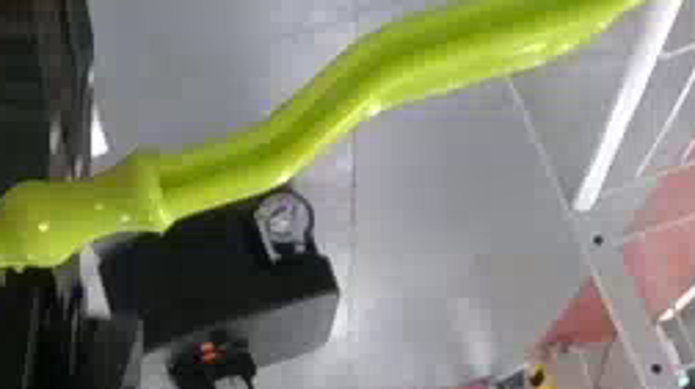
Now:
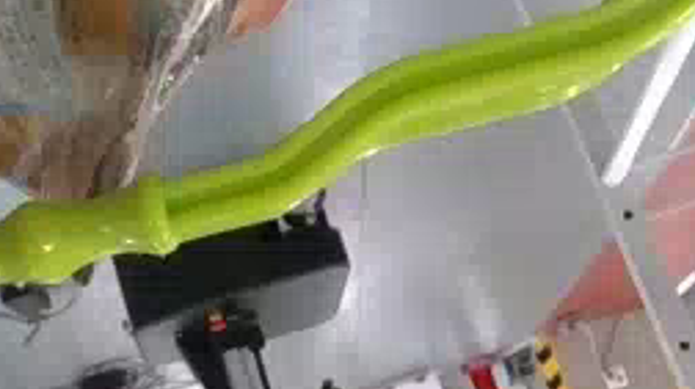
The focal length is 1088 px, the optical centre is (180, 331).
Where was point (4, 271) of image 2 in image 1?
moved
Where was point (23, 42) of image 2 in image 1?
moved
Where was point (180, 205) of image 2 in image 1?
moved
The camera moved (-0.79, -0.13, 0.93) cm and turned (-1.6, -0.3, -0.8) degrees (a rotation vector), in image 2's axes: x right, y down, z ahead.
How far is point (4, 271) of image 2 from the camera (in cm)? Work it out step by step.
In image 1: it moved, so can't triangulate
Depth ~ 15.2 cm
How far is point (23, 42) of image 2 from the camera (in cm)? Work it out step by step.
In image 1: it moved, so can't triangulate
Depth ~ 17.5 cm
